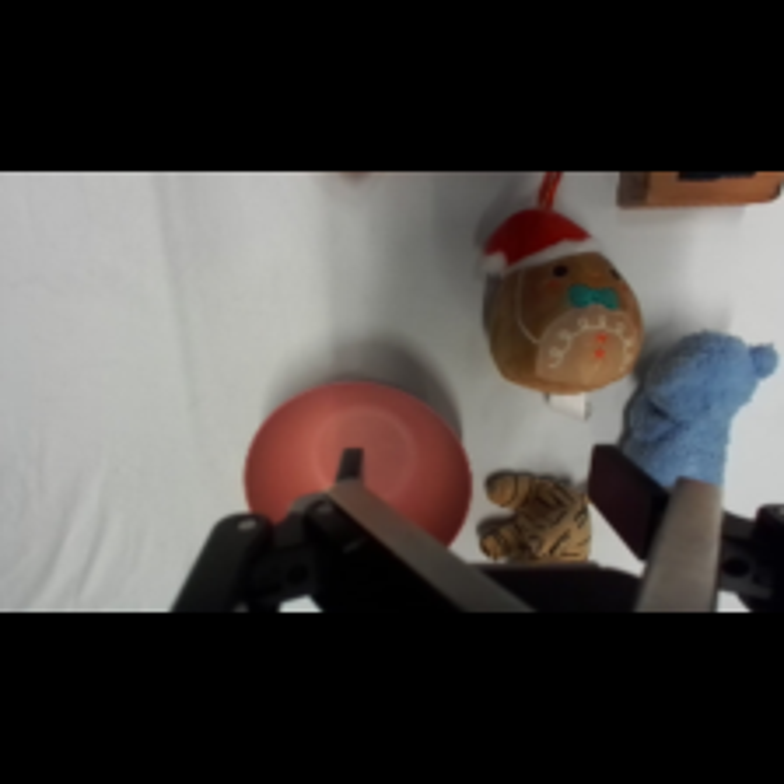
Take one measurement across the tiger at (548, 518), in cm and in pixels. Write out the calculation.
Actual size ≈ 9.4 cm
Opposite edges: (484, 518), (589, 518)
Size in the image = 589 - 484 = 105 px
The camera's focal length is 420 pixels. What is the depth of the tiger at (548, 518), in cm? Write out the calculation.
Depth = focal length · actual size / size in the image = 420 · 9.4 / 105 = 37.6 cm
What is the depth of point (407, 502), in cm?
38.3
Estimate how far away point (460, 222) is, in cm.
32.1
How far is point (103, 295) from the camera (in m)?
0.35
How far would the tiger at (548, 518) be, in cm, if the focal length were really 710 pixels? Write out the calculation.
Depth = focal length · actual size / size in the image = 710 · 9.4 / 105 = 63.6 cm
